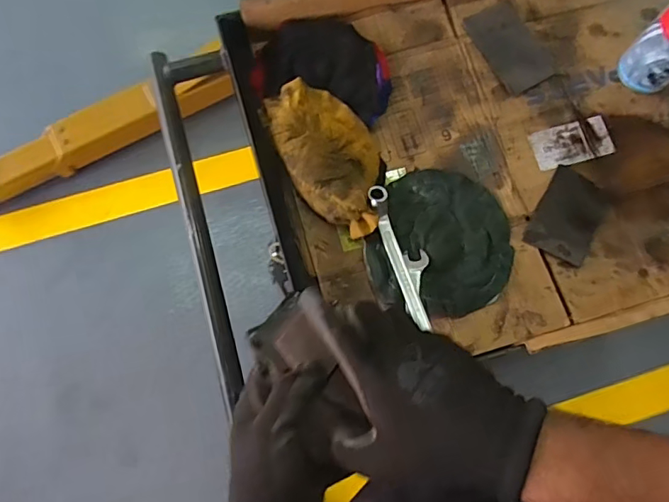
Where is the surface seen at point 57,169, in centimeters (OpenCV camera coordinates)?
(-84.7, -25.0, 150.5)

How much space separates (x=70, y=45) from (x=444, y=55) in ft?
6.045

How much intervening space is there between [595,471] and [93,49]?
86.53 inches

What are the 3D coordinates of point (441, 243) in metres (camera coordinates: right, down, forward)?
(0.119, -0.008, 0.552)

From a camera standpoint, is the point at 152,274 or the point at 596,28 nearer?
the point at 596,28

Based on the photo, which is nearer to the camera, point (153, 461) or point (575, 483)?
point (575, 483)

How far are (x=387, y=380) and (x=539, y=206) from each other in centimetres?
35.1

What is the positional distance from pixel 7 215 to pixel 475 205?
144.5cm

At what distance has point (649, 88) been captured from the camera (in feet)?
1.955

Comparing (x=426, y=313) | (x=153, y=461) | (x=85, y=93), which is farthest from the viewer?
(x=85, y=93)

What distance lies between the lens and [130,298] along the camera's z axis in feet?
4.657

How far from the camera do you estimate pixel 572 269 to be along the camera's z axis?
1.801ft

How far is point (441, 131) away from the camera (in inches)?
23.58

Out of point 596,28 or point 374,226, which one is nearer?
point 374,226

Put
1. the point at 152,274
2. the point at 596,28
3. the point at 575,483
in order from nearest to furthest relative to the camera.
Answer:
1. the point at 575,483
2. the point at 596,28
3. the point at 152,274

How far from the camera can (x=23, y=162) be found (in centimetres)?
144.8

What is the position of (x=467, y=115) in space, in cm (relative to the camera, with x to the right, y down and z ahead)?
(16.3, -16.6, 60.4)

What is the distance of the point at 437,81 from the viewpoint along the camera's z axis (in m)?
0.615

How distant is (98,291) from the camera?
141.6 centimetres

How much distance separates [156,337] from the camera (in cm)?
139.4

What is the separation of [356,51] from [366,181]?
169 mm

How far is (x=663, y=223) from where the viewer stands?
1.883 feet

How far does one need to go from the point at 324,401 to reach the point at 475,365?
0.115 m
